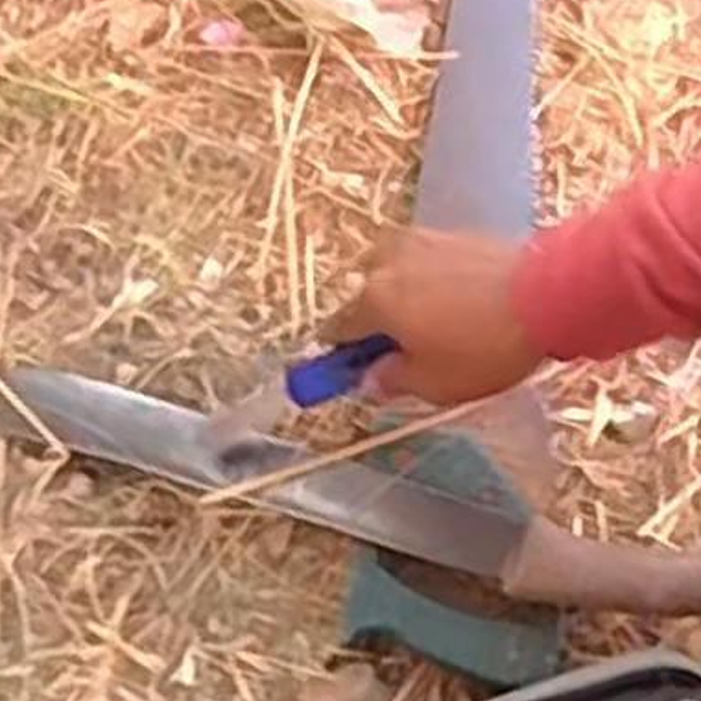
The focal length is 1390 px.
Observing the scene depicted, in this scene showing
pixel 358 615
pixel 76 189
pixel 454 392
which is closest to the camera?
pixel 454 392

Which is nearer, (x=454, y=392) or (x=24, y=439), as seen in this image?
(x=454, y=392)

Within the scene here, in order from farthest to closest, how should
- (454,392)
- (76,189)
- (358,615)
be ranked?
1. (76,189)
2. (358,615)
3. (454,392)

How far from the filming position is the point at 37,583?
715 mm

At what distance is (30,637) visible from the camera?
0.709 m

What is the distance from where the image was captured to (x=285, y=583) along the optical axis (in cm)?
71.2

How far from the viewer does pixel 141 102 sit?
0.766 meters

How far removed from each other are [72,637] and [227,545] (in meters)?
0.081

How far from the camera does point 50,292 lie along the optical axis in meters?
0.742

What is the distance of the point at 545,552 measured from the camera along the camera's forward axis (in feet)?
2.186

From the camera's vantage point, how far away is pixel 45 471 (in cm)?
72.7

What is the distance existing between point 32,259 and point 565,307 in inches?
13.27

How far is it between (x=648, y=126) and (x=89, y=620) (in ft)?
1.254

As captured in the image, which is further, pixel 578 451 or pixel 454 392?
pixel 578 451

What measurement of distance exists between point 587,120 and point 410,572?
0.260 m

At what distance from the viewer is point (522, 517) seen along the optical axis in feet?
2.280

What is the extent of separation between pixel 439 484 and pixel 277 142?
203 millimetres

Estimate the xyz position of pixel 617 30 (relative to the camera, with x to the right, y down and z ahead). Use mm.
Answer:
(151, -182, 770)

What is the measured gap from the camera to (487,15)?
0.767 m

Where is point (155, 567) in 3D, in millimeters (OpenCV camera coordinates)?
(-92, 103, 715)

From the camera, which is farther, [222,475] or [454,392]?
[222,475]

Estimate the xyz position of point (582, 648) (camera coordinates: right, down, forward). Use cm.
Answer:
(11.5, 14.6, 70.2)

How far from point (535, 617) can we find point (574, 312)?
0.228 m
